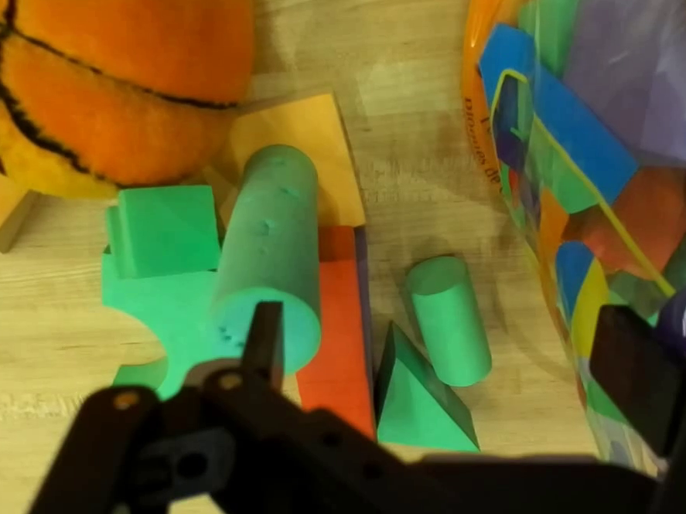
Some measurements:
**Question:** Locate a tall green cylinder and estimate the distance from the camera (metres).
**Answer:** (271,232), 0.20 m

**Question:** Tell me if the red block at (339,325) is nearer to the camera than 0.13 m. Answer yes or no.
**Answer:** no

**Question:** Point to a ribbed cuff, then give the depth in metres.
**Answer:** The camera can't see the ribbed cuff from here.

